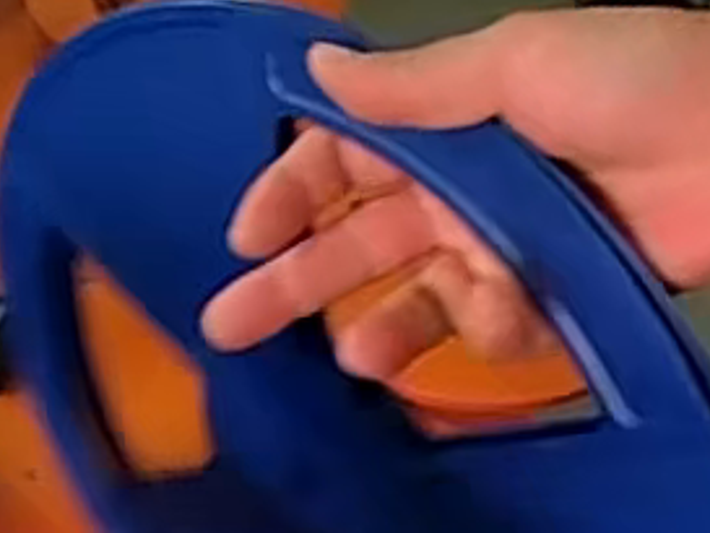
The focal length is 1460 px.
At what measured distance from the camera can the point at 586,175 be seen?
14.91 inches

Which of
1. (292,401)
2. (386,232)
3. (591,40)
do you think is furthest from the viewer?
(292,401)

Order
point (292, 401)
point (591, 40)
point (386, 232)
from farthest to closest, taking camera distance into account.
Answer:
point (292, 401) > point (386, 232) > point (591, 40)

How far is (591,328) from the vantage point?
38.6cm

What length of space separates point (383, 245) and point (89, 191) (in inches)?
5.20

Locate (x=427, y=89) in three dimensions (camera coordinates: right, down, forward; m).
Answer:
(0.018, -0.044, 0.368)

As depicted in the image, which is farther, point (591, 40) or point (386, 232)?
point (386, 232)

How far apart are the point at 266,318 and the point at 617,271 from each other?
98 mm

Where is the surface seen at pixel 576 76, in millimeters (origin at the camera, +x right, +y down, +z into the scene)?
(54, -47, 363)

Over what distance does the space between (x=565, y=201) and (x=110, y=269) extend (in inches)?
7.55

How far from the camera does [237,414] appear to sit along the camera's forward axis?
19.88 inches

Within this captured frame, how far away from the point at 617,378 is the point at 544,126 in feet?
0.23

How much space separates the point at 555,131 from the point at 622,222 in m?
0.03

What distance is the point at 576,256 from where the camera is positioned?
378 millimetres

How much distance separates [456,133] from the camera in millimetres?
377

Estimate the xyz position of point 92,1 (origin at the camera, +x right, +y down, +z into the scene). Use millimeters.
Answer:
(-213, -216, 1169)

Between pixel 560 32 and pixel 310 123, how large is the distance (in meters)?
0.08

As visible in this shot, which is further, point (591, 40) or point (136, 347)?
point (136, 347)

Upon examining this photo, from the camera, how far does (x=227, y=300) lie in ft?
1.35

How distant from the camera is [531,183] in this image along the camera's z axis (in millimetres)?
376

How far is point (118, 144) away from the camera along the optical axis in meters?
0.48

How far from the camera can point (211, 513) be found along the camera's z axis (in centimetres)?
52.6

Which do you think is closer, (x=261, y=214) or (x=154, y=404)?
(x=261, y=214)
